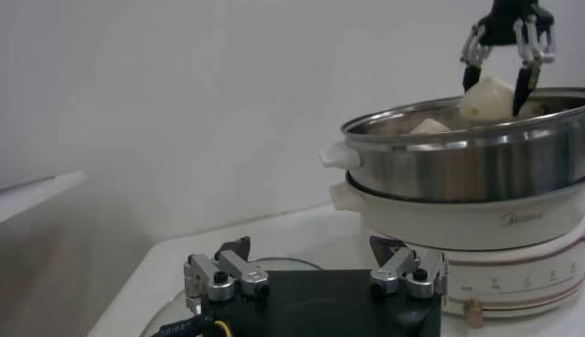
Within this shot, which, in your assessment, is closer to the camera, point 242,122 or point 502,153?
point 502,153

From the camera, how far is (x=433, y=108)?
1.706ft

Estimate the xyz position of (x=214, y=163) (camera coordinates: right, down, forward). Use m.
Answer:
(-0.183, -0.023, 0.705)

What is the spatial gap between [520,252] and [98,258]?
843 mm

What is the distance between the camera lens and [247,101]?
67.5cm

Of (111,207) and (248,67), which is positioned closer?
(248,67)

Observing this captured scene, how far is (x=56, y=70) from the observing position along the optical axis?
2.053ft

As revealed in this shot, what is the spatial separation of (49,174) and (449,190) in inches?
31.57

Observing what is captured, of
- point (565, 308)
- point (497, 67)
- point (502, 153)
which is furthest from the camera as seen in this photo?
point (497, 67)

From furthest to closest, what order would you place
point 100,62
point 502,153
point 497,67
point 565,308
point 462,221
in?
1. point 497,67
2. point 100,62
3. point 565,308
4. point 462,221
5. point 502,153

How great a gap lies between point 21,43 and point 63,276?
0.53m

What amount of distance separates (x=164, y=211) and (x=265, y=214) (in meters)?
0.24

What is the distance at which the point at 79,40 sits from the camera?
0.61 m

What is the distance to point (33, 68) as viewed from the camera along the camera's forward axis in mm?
621

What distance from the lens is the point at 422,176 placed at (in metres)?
0.30

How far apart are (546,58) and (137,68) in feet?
2.29

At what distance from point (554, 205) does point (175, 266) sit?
23.63 inches

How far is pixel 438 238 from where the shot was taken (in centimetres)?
31.5

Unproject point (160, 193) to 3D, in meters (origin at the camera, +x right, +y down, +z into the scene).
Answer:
(-0.313, 0.048, 0.712)

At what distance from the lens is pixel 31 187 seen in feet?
1.66

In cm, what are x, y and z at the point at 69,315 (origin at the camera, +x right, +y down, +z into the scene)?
(-57.2, 36.2, 76.4)

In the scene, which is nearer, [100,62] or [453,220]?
[453,220]

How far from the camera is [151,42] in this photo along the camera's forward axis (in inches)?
24.73
